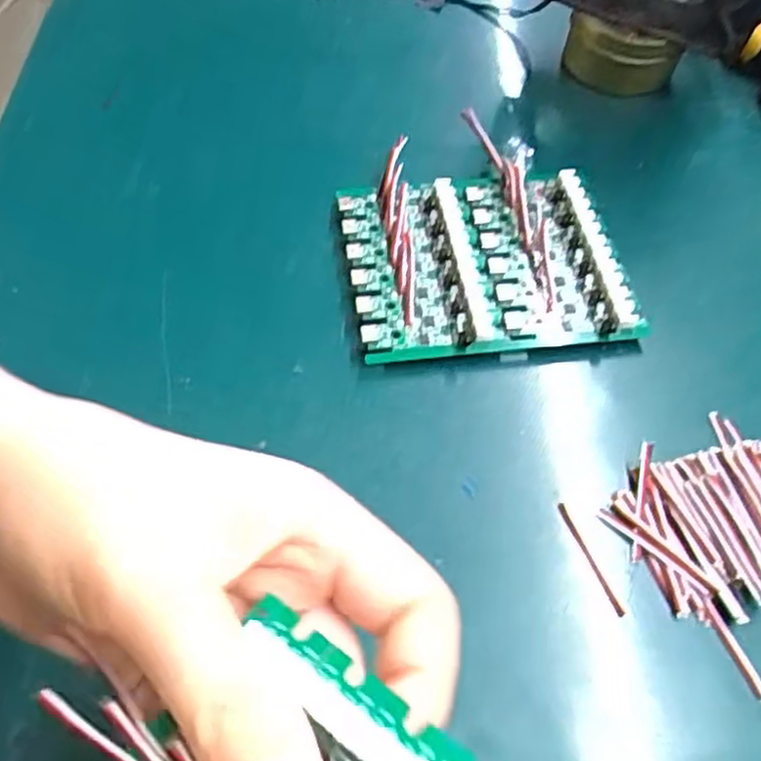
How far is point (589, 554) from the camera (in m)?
0.27
